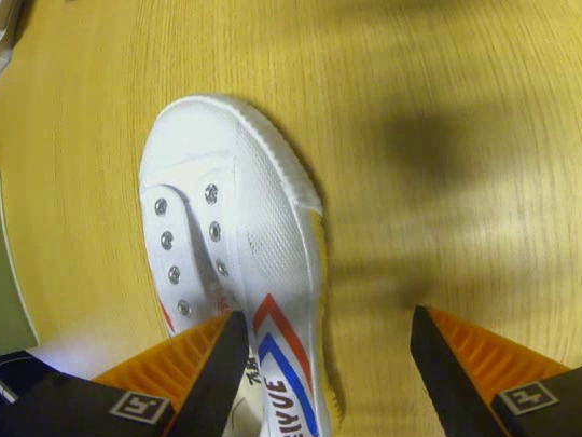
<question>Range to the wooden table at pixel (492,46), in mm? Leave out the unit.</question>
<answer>136</answer>
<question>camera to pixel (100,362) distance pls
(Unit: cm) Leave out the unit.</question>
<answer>30.3</answer>
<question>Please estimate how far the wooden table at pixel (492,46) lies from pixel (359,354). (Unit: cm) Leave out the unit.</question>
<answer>20.4</answer>
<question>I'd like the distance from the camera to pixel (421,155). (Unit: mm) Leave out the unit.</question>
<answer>158</answer>
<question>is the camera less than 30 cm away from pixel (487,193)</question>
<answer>Yes</answer>
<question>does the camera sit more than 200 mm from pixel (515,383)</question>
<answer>No</answer>
